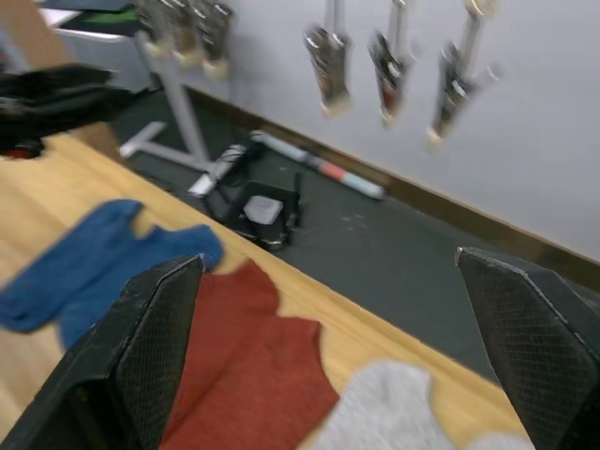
Of the pair the point at column 144, row 426 and the point at column 7, row 317, the one farther out is the point at column 7, row 317.
The Euclidean distance from the point at column 248, row 429 to the point at column 312, row 349 measures 3.2 inches.
Along the camera's viewing axis, the point at column 248, row 429 is 11.2 inches out.
